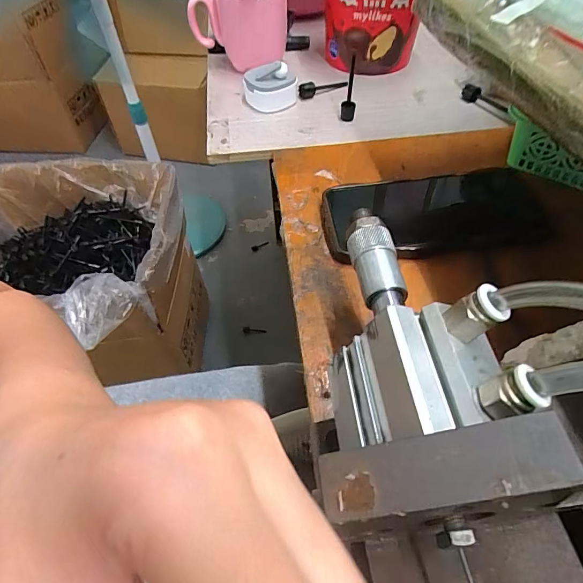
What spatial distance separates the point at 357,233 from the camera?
212 millimetres

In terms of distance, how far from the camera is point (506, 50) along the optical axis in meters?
0.202

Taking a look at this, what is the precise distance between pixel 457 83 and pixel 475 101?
0.036 meters

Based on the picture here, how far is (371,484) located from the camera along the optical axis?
11.7cm

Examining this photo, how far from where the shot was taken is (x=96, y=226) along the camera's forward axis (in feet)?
2.746

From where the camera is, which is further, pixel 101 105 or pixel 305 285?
pixel 101 105

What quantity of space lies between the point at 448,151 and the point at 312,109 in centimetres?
15.8

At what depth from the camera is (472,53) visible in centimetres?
22.2

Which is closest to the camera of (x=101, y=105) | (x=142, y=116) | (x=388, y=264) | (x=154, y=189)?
(x=388, y=264)

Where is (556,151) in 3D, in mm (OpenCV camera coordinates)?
(215, -114, 321)

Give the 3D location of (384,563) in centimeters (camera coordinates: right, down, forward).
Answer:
(3.8, 11.1, 16.1)

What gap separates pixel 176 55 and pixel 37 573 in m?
1.570

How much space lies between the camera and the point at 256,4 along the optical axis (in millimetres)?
416

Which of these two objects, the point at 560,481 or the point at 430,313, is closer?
the point at 560,481

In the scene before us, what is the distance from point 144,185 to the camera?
832 millimetres

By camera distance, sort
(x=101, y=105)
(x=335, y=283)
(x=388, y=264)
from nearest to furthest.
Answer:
1. (x=388, y=264)
2. (x=335, y=283)
3. (x=101, y=105)

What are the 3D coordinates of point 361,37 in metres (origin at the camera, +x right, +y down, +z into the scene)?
(0.080, -0.291, 0.452)

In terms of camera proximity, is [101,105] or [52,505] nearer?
[52,505]

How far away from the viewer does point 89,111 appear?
1.499 metres

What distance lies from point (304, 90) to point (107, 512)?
0.461m

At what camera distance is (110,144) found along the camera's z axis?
5.281ft

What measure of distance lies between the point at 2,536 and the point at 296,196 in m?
0.302

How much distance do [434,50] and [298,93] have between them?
0.205 meters
